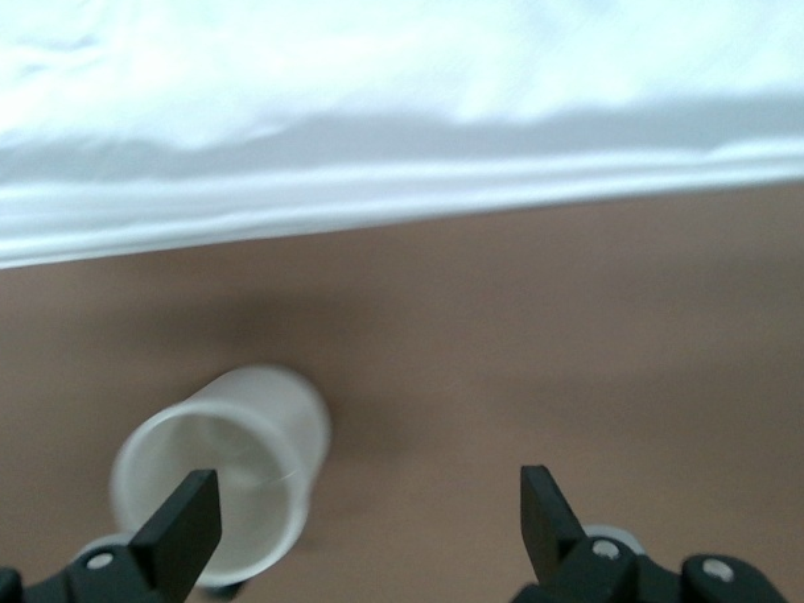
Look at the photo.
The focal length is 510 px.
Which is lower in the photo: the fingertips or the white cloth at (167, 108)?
the fingertips
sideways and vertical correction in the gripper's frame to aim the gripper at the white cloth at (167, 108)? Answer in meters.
0.131 left, 0.150 up
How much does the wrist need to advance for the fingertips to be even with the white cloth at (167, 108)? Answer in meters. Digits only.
0.161
